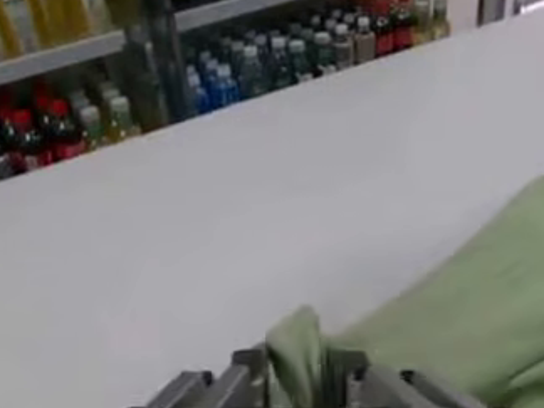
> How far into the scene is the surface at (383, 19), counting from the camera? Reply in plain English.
Somewhere near 1522 millimeters.
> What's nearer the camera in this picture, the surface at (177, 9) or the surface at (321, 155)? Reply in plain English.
the surface at (321, 155)
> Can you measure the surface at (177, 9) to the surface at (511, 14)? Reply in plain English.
Estimated: 2003 millimeters.
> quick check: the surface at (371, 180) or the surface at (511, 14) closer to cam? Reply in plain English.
The surface at (371, 180).
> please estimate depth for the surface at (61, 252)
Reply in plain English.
About 394 millimeters from the camera.
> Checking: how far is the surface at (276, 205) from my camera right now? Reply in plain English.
Roughly 417 millimeters from the viewpoint.
